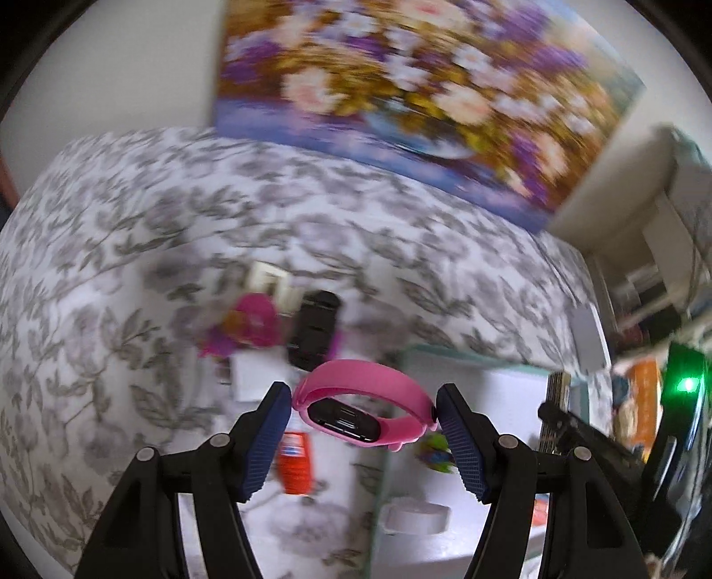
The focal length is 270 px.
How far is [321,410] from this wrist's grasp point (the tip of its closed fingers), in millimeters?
23

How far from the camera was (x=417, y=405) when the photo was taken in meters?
0.10

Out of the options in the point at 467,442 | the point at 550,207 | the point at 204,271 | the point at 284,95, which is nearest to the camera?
the point at 467,442

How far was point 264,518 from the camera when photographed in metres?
0.17

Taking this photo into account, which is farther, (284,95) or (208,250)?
(284,95)

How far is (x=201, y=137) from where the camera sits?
0.31 metres

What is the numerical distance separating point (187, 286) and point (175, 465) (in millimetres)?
215

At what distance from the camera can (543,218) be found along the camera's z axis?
380 millimetres

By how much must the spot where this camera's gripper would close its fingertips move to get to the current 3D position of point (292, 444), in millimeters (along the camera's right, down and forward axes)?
(-51, 64, 55)

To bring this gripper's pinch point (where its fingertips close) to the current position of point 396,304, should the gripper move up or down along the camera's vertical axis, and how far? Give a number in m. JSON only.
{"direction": "up", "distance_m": 0.043}

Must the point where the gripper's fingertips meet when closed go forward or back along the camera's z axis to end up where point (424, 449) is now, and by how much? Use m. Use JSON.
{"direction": "forward", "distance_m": 0.077}

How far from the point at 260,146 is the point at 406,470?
442 mm

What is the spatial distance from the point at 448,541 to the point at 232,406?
0.790ft

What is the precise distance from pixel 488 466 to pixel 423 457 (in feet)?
0.54

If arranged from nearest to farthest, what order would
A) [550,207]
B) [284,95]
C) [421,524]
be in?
[421,524] → [284,95] → [550,207]

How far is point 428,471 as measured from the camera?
21.4cm

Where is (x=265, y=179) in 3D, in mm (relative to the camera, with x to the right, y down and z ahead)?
(-121, -171, 304)

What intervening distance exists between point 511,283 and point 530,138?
0.22 meters

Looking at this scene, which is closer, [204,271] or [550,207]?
[204,271]

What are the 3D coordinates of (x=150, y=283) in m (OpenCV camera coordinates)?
(-0.214, -0.031, 0.217)

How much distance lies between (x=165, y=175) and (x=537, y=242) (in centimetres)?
60.8

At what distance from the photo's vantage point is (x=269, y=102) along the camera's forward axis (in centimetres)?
28.4

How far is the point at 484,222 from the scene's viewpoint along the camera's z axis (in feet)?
1.25

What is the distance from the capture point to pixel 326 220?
11.73 inches

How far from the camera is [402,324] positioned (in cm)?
26.6

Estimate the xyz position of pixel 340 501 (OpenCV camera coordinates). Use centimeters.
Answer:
(-1.7, 15.7, 19.0)

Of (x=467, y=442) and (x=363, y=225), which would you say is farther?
(x=363, y=225)
